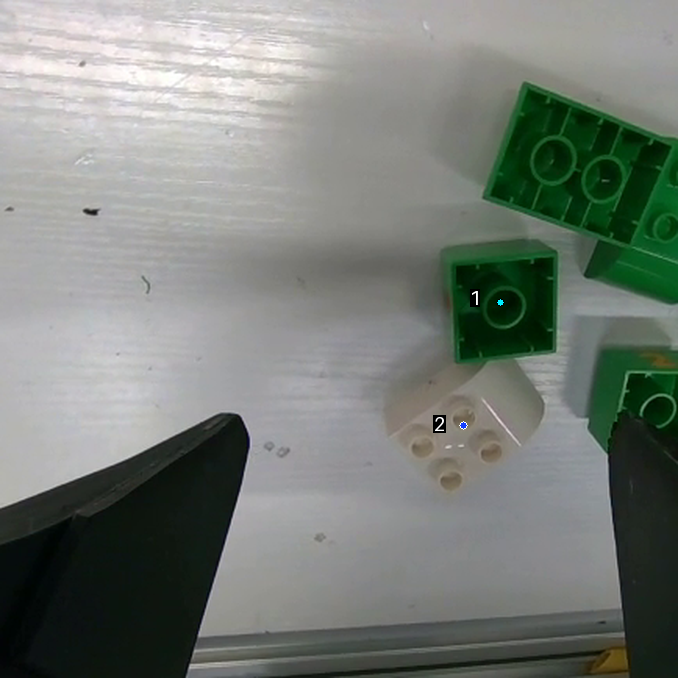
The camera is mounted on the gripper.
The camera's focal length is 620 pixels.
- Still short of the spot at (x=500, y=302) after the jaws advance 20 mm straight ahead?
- yep
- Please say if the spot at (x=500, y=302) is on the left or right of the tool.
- Right, judging by the image.
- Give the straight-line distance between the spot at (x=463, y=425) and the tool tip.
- 48 mm from the fingertips.
